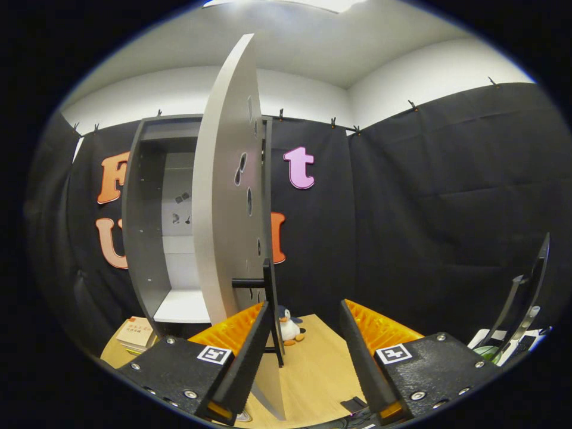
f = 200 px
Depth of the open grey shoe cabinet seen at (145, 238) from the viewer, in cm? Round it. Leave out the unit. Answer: 46
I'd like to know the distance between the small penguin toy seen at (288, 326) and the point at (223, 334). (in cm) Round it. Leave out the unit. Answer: 73
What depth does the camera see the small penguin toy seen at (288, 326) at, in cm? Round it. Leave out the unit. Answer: 67
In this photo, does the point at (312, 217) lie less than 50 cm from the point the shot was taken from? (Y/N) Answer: N
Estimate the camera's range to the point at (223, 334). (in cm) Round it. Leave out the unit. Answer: 9
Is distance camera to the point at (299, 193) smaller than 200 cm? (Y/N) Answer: Y
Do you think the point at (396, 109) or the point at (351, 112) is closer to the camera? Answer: point at (396, 109)
